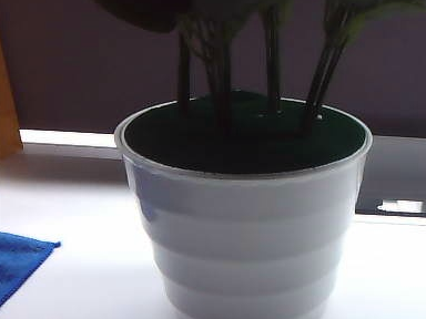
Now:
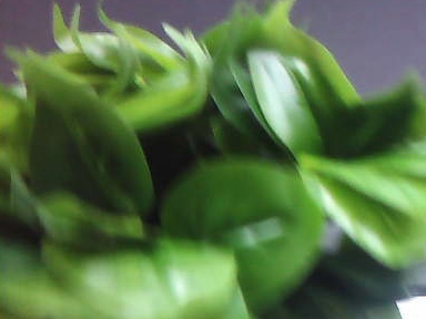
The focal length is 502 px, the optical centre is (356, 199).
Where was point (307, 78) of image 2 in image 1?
out of view
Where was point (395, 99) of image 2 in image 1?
out of view
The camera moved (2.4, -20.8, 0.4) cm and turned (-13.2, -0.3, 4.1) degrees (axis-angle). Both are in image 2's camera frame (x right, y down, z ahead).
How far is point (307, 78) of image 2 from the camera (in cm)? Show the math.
Match in image 1: out of view, so can't triangulate
Estimated depth ≈ 19.8 cm
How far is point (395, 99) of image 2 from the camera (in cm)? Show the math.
Match in image 1: out of view, so can't triangulate
Estimated depth ≈ 20.2 cm
